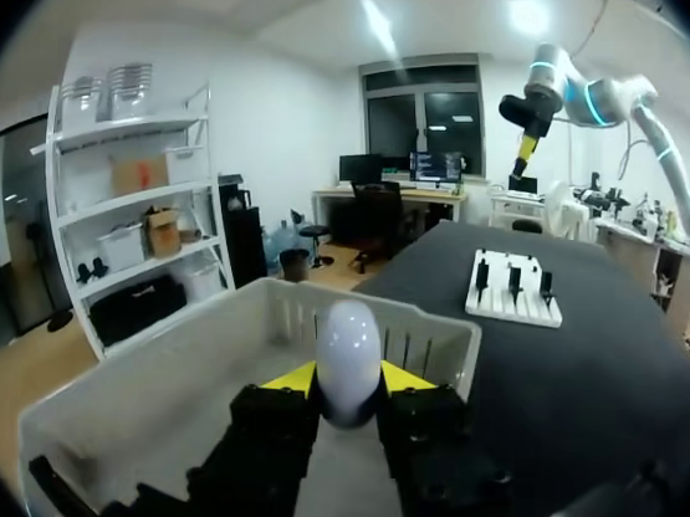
(1) Find any box and give the pixel.
Solution: column 163, row 384
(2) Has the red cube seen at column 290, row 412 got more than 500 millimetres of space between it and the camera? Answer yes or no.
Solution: I can't tell, because I don't see any red cube.
(3) At which pixel can you see any case, and how far away, in millimetres?
Solution: column 347, row 354, 85 millimetres
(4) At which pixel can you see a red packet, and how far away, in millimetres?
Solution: I can't spot any red packet.
